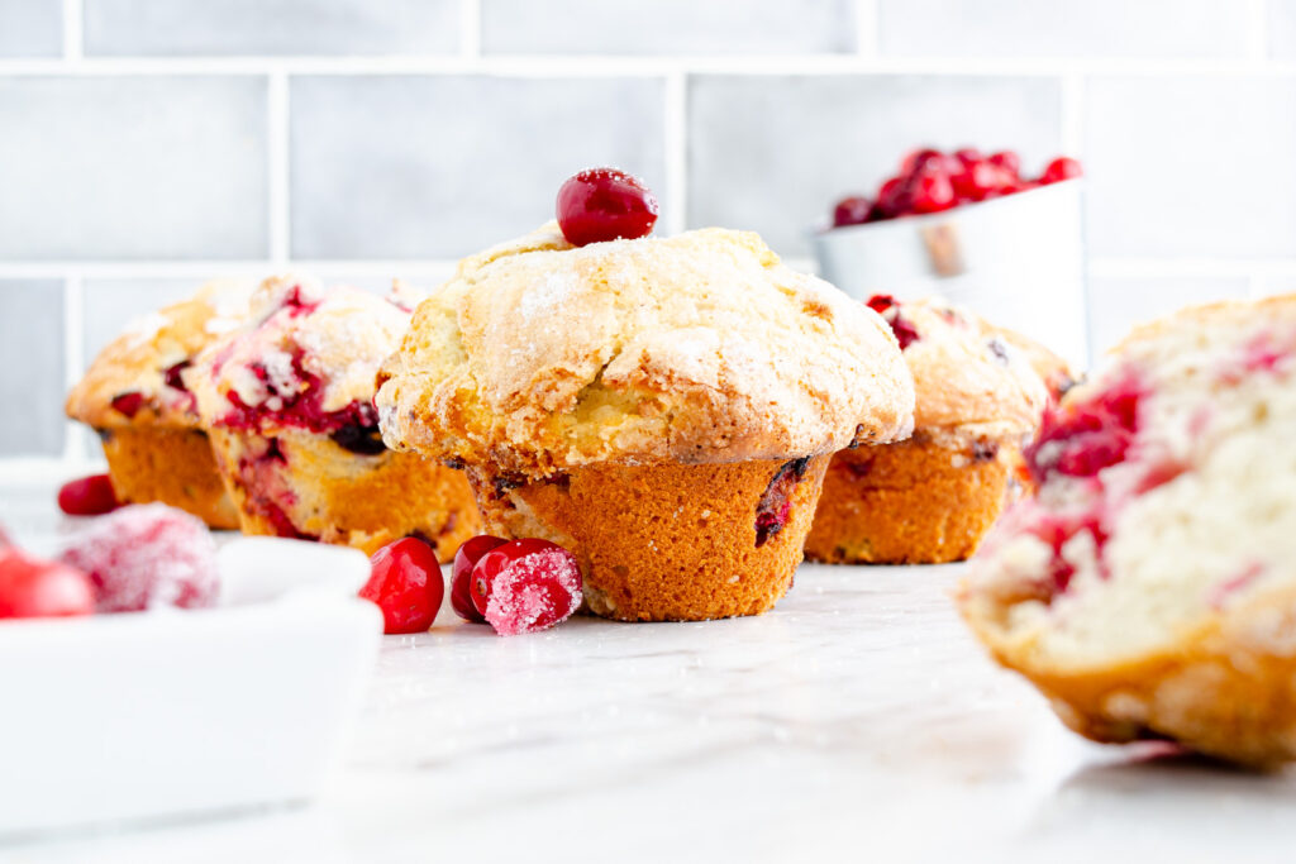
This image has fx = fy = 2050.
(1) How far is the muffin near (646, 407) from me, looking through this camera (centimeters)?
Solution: ~33.1 centimeters.
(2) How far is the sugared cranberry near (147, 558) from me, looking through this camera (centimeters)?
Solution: ~25.5 centimeters.
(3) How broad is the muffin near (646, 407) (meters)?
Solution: ~0.088 meters.
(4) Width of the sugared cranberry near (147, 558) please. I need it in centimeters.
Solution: ~1.3 centimeters.
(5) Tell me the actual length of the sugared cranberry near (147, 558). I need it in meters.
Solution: ~0.019 meters.
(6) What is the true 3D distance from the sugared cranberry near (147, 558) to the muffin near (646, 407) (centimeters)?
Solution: ~10.0 centimeters.
